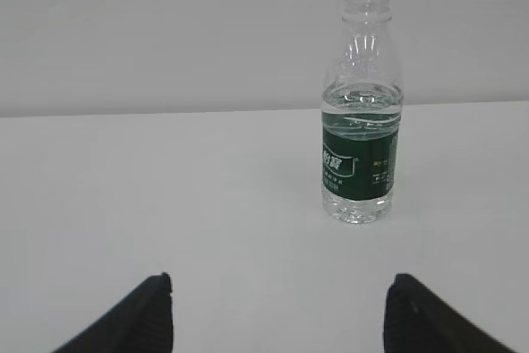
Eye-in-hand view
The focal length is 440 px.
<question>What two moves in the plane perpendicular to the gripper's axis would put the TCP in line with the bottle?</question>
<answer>You point straight at the bottle after moving 2.6 inches to the right and 0.2 inches up.</answer>
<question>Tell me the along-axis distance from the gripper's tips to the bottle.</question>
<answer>Projected onto the approach axis, the distance from the fingertips to the bottle comes to 8.2 inches.</answer>
